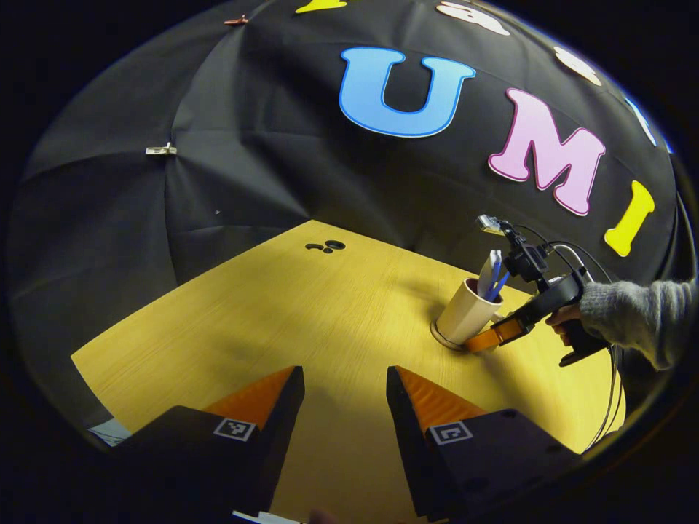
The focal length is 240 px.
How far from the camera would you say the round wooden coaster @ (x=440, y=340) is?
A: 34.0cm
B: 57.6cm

A

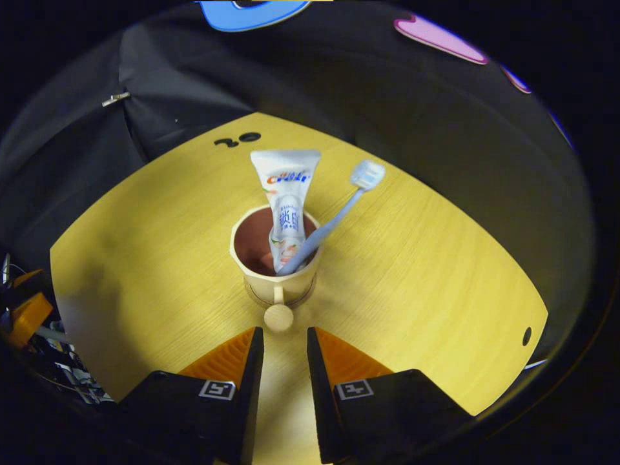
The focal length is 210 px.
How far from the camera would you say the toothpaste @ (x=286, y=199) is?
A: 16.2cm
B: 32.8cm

A

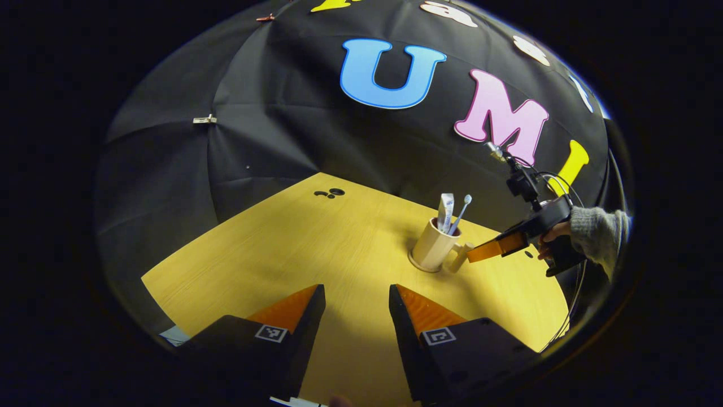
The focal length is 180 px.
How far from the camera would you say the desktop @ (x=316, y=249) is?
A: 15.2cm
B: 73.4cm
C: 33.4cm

C

